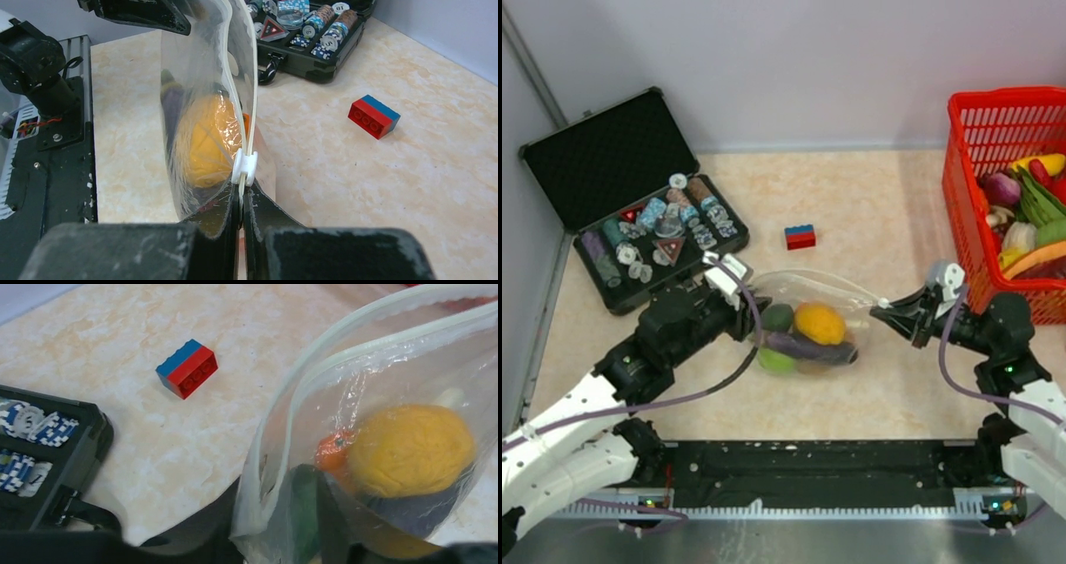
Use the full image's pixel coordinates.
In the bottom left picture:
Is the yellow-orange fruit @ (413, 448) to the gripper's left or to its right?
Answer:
right
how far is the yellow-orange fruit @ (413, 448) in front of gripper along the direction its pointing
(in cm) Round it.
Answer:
Estimated 4 cm.
